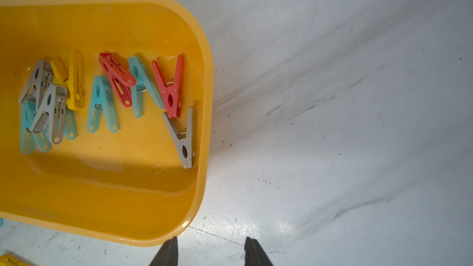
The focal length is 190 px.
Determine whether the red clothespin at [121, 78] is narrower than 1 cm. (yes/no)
no
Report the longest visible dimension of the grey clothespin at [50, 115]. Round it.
roughly 4 cm
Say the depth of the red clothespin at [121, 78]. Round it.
roughly 18 cm
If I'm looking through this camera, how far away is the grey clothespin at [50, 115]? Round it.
roughly 19 cm
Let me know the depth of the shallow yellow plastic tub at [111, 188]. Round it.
roughly 20 cm
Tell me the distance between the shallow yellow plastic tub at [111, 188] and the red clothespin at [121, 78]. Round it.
roughly 11 cm
